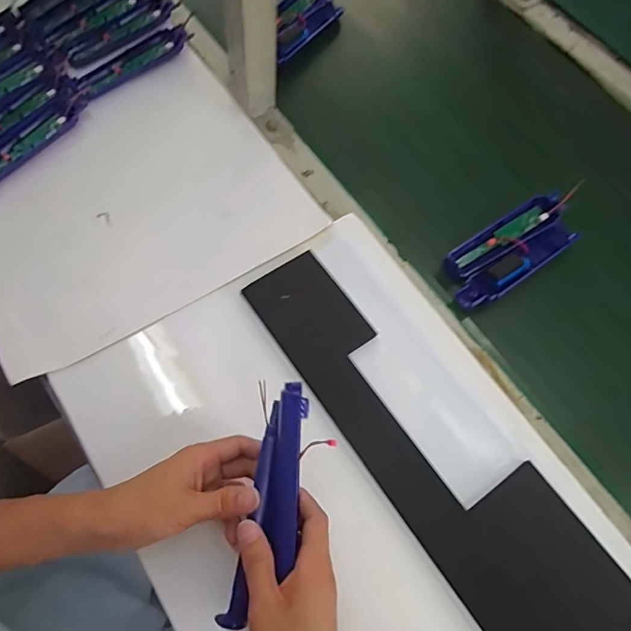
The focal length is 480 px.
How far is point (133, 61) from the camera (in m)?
0.590
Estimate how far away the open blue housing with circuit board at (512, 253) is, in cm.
53.5
